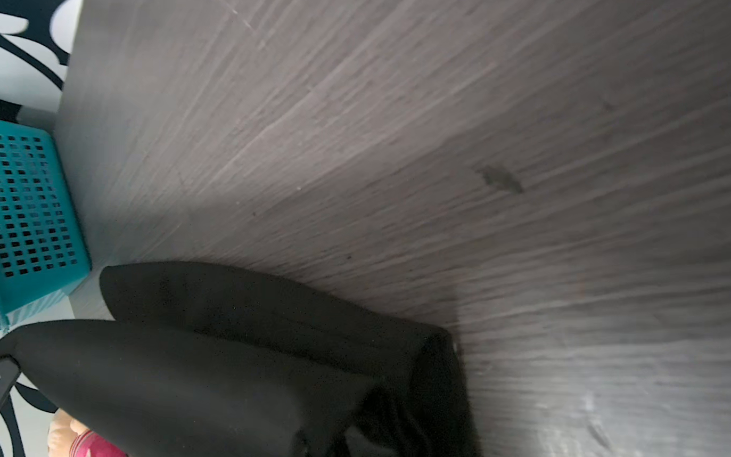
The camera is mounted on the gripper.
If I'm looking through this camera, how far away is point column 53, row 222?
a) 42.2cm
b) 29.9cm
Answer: a
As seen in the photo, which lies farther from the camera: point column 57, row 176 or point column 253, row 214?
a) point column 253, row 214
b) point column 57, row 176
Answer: b
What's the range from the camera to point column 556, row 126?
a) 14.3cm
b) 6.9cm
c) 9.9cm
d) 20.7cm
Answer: c
